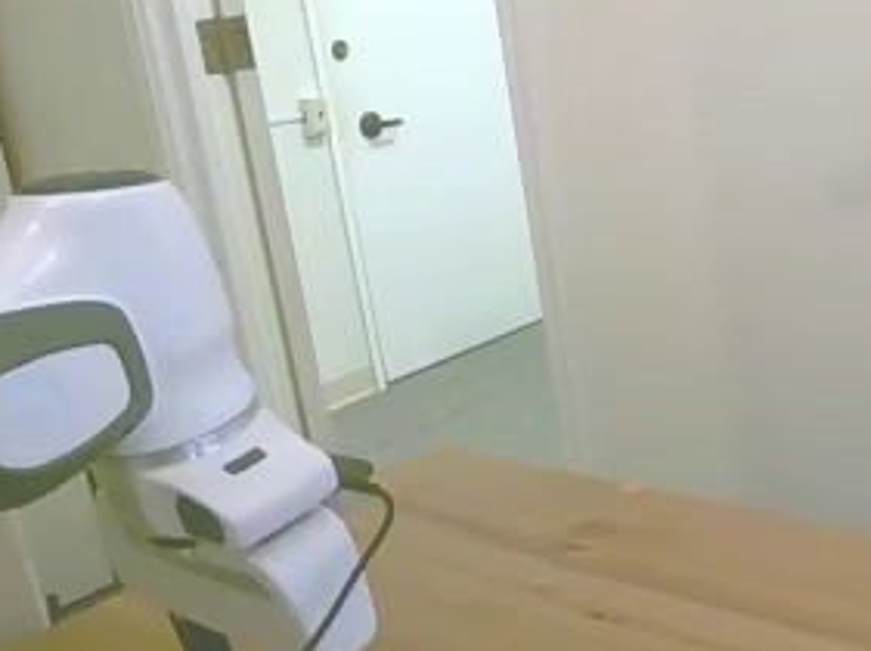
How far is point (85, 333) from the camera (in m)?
0.538
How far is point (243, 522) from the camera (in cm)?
57.5
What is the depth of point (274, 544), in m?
0.591
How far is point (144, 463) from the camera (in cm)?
59.7
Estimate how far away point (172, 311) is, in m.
0.584
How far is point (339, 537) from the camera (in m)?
0.608
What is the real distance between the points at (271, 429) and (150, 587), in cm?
14.5
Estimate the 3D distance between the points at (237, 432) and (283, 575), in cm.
7.9
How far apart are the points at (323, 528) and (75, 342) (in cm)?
15.0
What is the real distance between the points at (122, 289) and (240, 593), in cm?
17.1
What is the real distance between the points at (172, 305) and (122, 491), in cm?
10.1
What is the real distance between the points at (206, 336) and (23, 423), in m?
0.101
